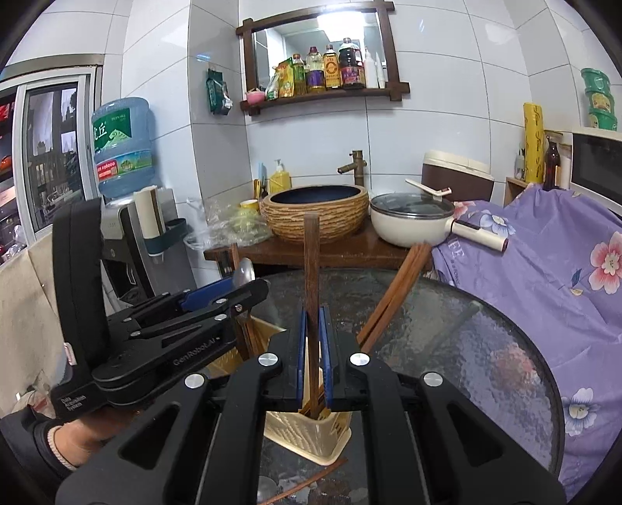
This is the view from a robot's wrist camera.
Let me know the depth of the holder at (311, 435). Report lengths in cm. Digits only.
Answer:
14.9
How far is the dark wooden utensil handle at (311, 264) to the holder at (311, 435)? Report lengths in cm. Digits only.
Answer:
14.4
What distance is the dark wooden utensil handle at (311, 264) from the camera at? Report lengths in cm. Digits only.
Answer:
11.8
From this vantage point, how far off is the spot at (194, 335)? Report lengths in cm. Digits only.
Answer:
10.3
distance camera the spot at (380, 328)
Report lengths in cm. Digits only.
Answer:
16.4
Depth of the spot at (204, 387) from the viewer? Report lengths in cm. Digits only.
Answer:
6.2
